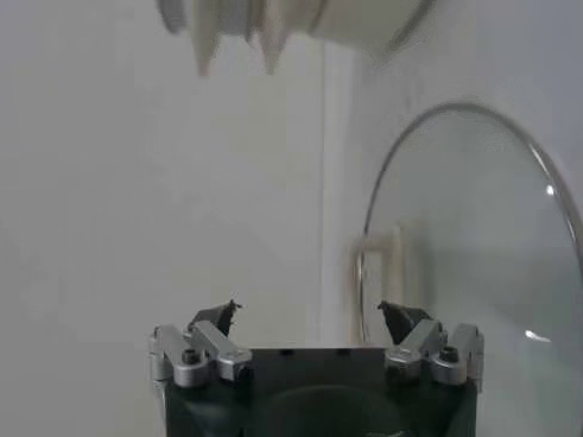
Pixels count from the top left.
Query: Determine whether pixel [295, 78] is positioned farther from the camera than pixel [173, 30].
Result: Yes.
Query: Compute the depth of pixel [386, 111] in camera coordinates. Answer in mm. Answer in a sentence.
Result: Pixel [386, 111] has a depth from the camera of 409 millimetres.
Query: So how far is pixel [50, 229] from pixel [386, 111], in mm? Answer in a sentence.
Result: Measured point to point, pixel [50, 229] and pixel [386, 111] are 506 millimetres apart.
